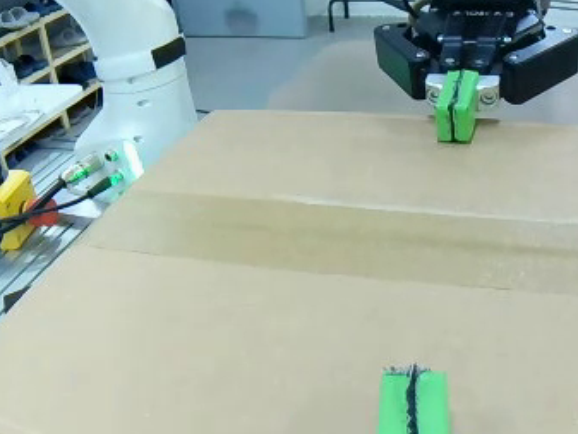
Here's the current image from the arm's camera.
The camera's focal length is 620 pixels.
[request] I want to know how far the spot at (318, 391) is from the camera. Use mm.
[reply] approximately 171 millimeters
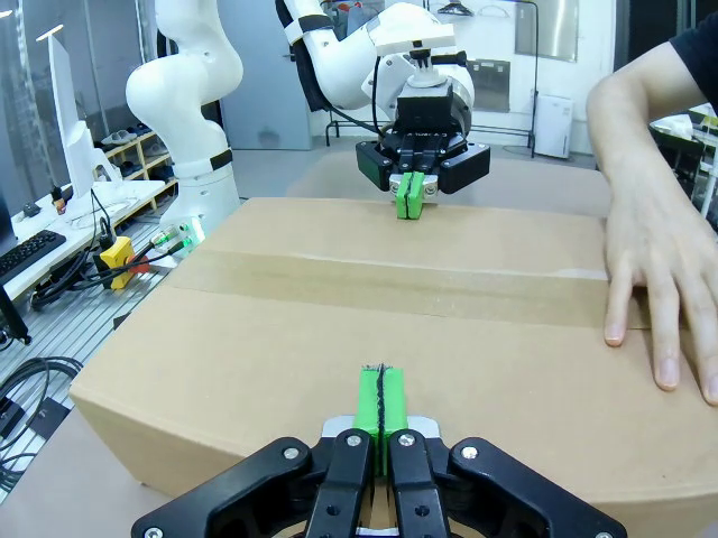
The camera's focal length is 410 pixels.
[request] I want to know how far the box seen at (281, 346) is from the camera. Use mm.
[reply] approximately 193 millimeters
